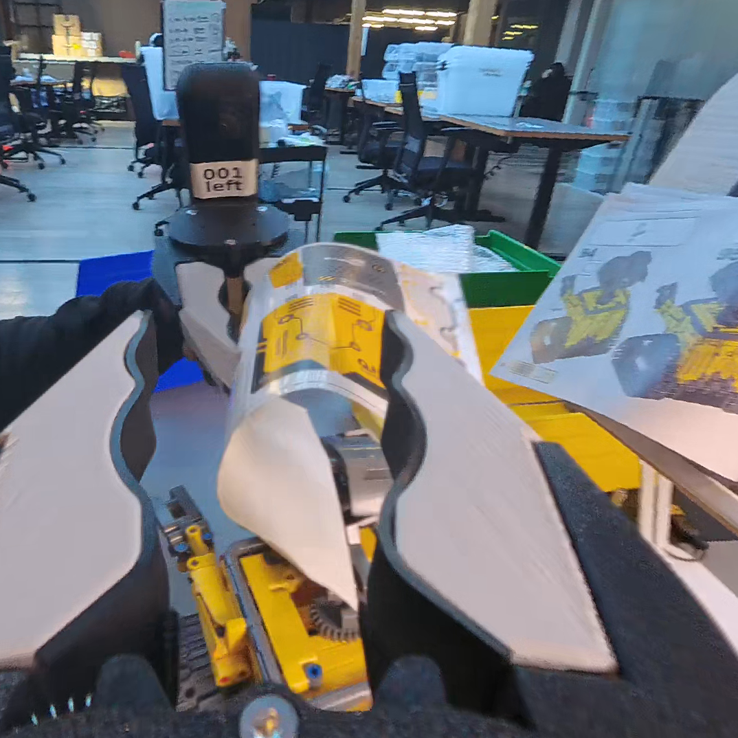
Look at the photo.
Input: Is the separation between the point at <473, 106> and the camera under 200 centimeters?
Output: no
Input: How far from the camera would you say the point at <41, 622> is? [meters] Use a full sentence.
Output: The point at <41, 622> appears at a camera distance of 0.058 meters.
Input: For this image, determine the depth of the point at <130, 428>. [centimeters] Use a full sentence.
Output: From the lens, the point at <130, 428> is about 9.1 centimeters away.
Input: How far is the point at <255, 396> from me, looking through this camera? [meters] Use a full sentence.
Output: The point at <255, 396> lies at roughly 0.196 meters from the camera.
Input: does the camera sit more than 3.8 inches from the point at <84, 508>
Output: no
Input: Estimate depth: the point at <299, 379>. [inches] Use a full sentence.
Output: In camera coordinates, the point at <299, 379> has a depth of 7.3 inches.
